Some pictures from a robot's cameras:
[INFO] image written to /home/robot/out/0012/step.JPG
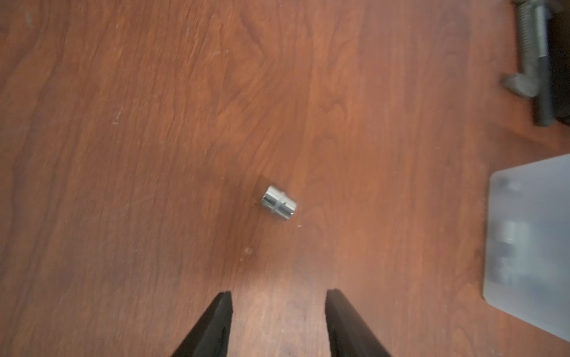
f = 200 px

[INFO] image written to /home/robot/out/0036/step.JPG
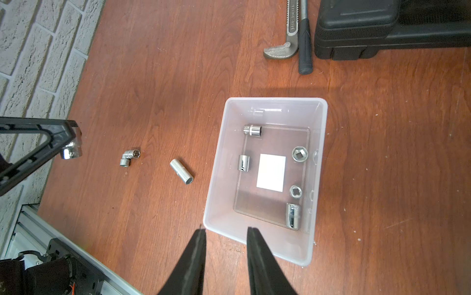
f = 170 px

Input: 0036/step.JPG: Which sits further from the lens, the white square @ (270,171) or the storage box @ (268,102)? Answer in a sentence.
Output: Between the storage box @ (268,102) and the white square @ (270,171), the more distant from the lens is the white square.
